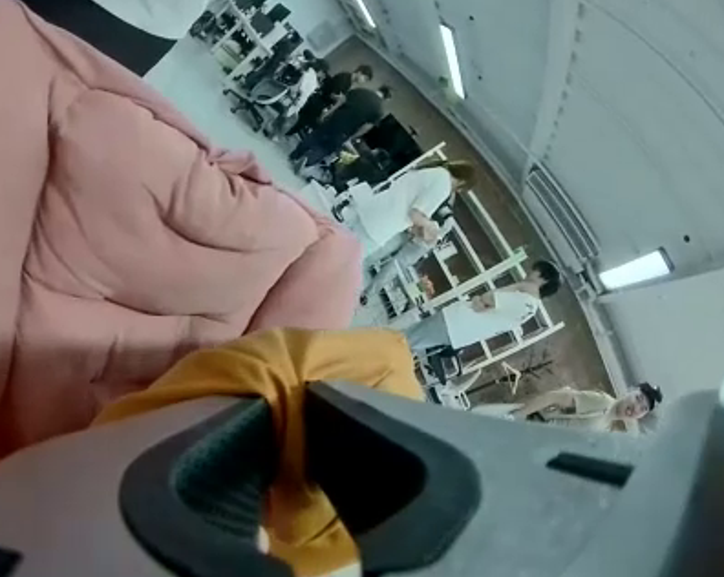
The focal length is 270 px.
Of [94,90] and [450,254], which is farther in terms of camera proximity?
[450,254]

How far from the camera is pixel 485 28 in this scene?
89.72 inches

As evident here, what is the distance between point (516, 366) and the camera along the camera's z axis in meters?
3.767

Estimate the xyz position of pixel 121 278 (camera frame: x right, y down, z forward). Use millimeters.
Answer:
(-245, -4, 218)

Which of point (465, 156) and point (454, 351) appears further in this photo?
point (465, 156)

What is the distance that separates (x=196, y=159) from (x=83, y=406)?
36.6cm

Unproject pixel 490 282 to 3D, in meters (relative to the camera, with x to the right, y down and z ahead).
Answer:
(1.724, -0.060, 3.708)

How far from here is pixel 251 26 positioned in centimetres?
252.8

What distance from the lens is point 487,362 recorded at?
357.1 cm

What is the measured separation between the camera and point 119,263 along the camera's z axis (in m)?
0.206

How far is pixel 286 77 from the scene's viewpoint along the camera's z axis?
100.55 inches

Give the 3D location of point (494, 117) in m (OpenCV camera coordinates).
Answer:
(1.991, -2.317, 3.463)

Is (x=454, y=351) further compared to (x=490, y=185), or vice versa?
(x=490, y=185)

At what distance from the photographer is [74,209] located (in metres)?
0.149

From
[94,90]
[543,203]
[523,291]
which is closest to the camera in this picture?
[94,90]

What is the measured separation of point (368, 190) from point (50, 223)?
2.531 metres

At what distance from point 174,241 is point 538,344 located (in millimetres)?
4496

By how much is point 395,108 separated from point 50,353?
5.567 metres

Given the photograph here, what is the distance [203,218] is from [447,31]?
146.57 inches

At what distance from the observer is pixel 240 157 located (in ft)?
0.947

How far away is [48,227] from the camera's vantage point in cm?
14.0

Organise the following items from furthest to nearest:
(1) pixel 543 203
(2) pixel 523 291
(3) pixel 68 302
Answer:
(1) pixel 543 203 → (2) pixel 523 291 → (3) pixel 68 302

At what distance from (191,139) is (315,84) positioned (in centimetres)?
340.3
